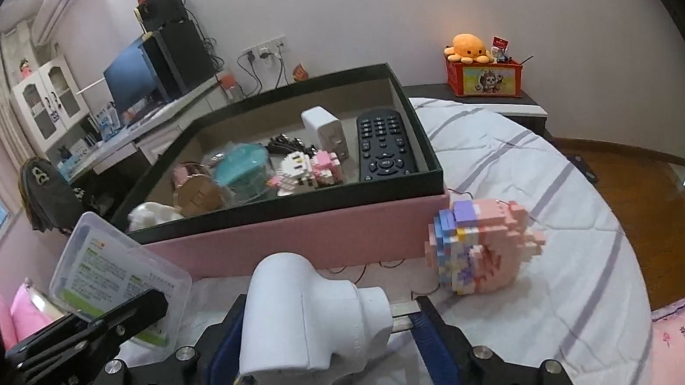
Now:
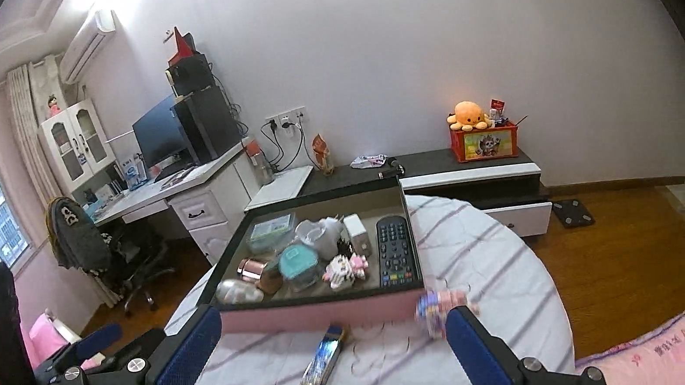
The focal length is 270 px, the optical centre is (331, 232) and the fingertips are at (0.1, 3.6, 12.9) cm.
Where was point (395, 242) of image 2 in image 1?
[385, 138]
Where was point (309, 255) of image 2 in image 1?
[259, 154]
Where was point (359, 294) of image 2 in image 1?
[323, 200]
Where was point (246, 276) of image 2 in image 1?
[176, 197]
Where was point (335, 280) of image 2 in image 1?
[285, 185]
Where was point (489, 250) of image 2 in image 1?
[528, 159]
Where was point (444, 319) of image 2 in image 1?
[480, 258]
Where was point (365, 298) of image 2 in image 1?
[334, 211]
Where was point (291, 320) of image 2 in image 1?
[220, 252]
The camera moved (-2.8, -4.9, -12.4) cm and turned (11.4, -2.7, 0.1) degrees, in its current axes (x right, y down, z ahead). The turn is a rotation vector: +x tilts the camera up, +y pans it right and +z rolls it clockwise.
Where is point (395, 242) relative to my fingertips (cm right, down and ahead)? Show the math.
Same point in image 1: (385, 138)
Lens distortion: too large to triangulate
Estimated depth: about 34.5 cm
Right of the camera = (x - centre x) * depth / focal length = (395 - 331) * 34.5 / 270 = 8.2 cm
Down from the camera = (y - centre y) * depth / focal length = (242 - 232) * 34.5 / 270 = 1.3 cm
From the fingertips = (right, down, depth) - fingertips = (8.2, 1.3, 34.5) - (0.1, 3.6, 12.9) = (8.1, -2.3, 21.6) cm
Between the fingers? no
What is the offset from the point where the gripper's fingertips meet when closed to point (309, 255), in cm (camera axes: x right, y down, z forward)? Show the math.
Same point in image 1: (259, 154)
Lens distortion: small
With the camera's turn undone = (259, 154) rotated by (-11.4, 2.7, -0.1) degrees = (275, 210)
Parallax in y = 210 - 255 = -45 px
Pixels from centre = 210 - 232 = -22 px
Depth = (focal length * move down - pixels from centre * move ahead) / parallax = (270 * (-4.9) - (-22) * (-12.4)) / (-45) = (-1323 - 272.8) / (-45) = -1595.8 / (-45) = 35.5 cm
Right of the camera = (x - centre x) * depth / focal length = (309 - 331) * 35.5 / 270 = -2.9 cm
Down from the camera = (y - centre y) * depth / focal length = (255 - 232) * 35.5 / 270 = 3.0 cm
From the fingertips = (right, down, depth) - fingertips = (-2.9, 3.0, 35.5) - (0.1, 3.6, 12.9) = (-3.0, -0.6, 22.6) cm
Between the fingers? no
